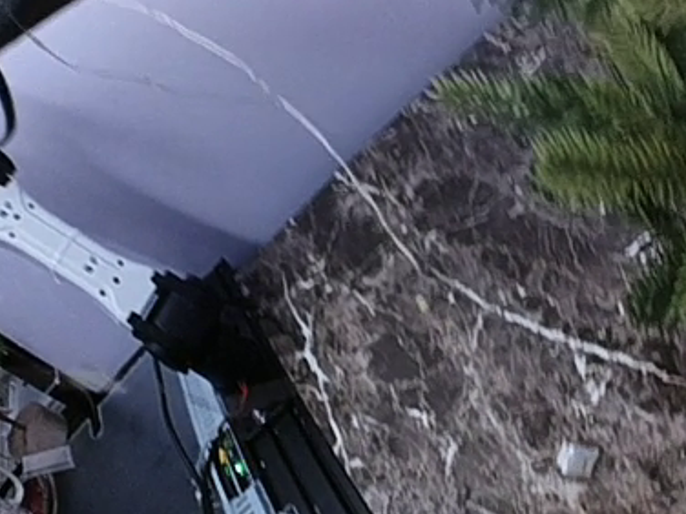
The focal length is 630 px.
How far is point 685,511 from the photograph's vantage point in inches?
12.99

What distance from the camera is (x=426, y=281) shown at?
0.598 m

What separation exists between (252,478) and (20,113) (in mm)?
492

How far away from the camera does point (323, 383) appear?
1.970ft

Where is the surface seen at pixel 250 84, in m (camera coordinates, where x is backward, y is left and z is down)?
(-0.771, 0.119, -0.218)

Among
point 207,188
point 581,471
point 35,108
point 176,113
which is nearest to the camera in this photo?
point 581,471

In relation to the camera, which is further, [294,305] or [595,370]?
[294,305]

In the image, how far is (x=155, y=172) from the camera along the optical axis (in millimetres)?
769

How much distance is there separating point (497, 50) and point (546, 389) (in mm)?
491

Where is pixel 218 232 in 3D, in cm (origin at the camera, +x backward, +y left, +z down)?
(-83.7, 16.9, -3.4)

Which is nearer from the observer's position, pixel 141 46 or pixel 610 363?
pixel 610 363

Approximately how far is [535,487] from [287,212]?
555mm

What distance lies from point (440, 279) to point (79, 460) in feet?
1.883

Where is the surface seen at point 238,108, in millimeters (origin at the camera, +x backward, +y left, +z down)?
(-777, 135, -189)

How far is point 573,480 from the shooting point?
1.287 feet

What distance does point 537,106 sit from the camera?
0.214m

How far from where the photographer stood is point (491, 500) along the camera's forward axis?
42.2 centimetres

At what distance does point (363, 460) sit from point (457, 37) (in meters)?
0.615

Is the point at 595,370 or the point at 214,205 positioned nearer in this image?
the point at 595,370

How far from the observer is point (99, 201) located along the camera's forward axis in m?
0.751

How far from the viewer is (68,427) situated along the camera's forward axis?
0.857 meters

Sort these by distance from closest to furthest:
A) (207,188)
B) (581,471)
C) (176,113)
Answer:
(581,471)
(176,113)
(207,188)

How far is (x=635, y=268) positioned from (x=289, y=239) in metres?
0.448
